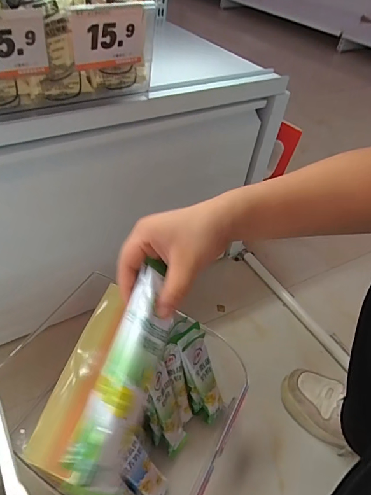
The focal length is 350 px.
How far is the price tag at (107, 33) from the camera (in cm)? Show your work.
Edges: (71, 37), (145, 37)
Physical span ≈ 8.0 cm
Apparent span = 145 - 71 = 74 px
Depth = focal length * physical span / apparent span = 350 * 8.0 / 74 = 37.8 cm
